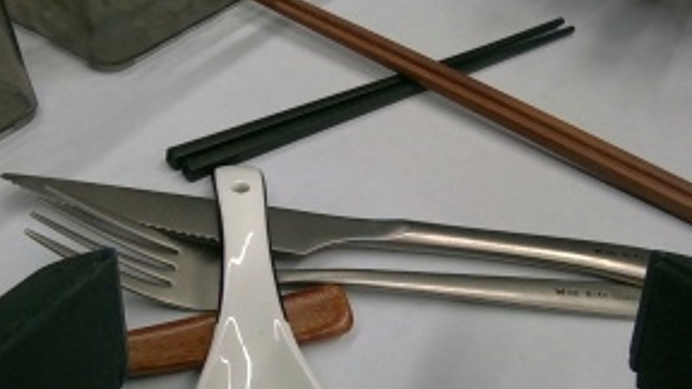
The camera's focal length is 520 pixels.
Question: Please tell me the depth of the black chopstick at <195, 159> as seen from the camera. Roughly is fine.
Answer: 18 cm

